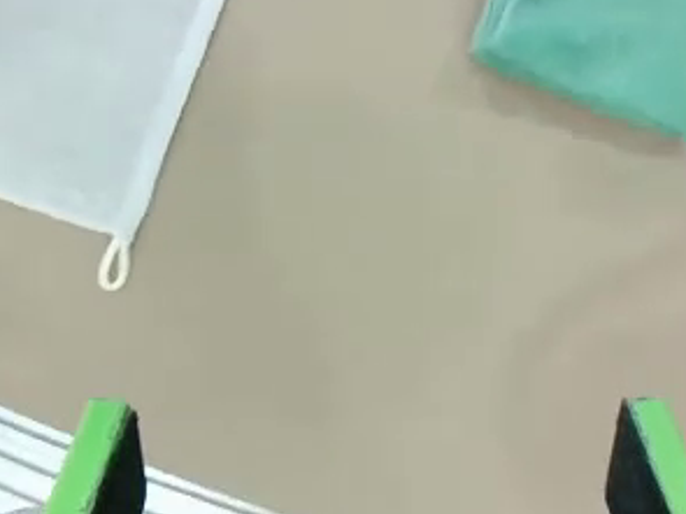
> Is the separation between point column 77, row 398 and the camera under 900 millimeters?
yes
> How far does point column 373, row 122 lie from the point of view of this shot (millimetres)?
Around 597 millimeters.
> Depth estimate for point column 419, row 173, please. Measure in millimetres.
About 592 millimeters.
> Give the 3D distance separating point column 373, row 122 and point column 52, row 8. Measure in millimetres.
I'd say 271 millimeters.
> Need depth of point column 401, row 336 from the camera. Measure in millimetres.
Close to 584 millimeters.
